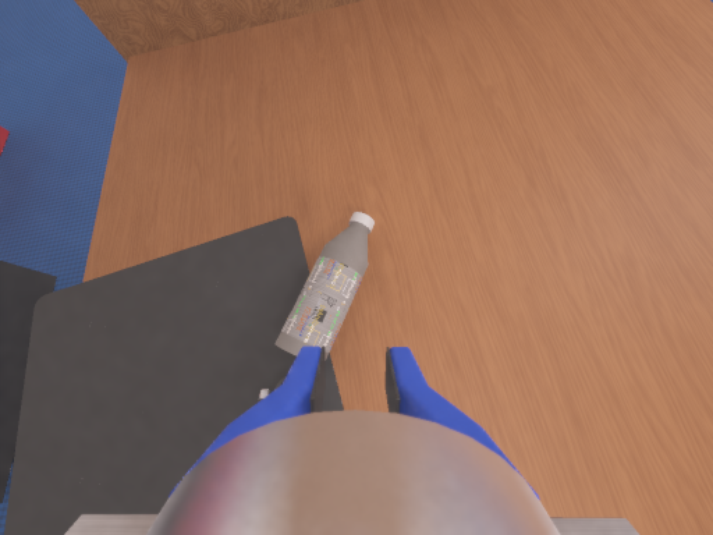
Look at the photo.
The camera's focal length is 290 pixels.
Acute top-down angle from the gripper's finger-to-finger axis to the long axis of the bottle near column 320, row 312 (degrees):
67
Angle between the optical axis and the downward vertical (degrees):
21
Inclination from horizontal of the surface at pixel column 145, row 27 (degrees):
90
